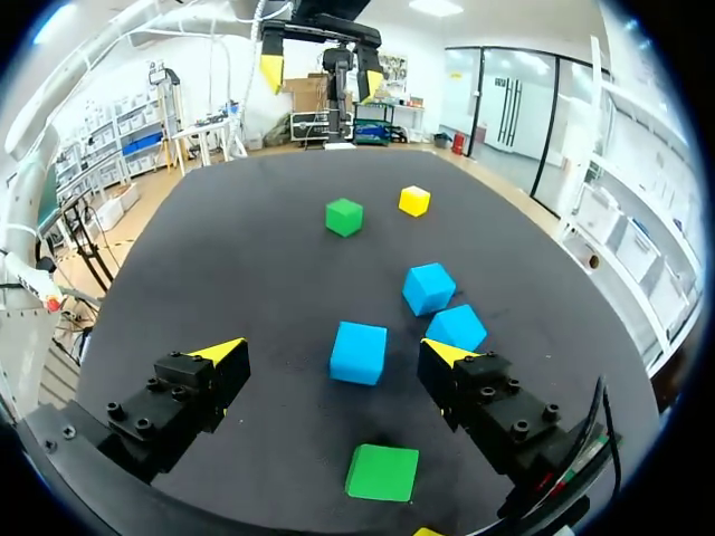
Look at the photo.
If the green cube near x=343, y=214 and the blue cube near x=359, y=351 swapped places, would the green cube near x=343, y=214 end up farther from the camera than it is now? no
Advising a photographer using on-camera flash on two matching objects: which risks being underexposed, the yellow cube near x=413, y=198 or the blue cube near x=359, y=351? the yellow cube
